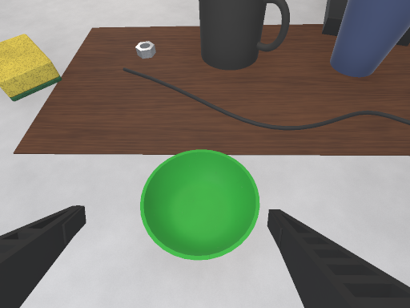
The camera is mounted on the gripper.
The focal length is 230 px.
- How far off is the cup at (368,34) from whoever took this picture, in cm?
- That's 28.1 centimetres.
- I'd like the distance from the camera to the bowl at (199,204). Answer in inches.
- Estimated at 8.7 inches.
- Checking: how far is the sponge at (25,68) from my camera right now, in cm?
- Its depth is about 30.8 centimetres.
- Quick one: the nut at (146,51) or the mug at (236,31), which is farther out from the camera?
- The nut is the more distant one.
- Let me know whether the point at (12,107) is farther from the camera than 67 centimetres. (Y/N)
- N
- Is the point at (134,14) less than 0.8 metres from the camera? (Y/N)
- Y
